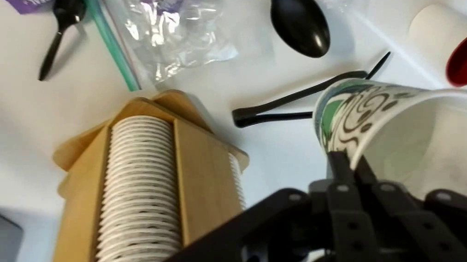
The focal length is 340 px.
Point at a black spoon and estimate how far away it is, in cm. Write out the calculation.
Position in the image: (299, 23)
Opposite edges: (271, 20), (316, 3)
Span in pixels = sqrt((316 - 271)**2 + (20 - 3)**2) = 48 px
True span ~ 6.2 cm
Distance = focal length * true span / span in pixels = 340 * 6.2 / 48 = 43.9 cm
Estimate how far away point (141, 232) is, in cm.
33.0
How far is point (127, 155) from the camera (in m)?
0.407
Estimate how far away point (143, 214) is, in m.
0.346
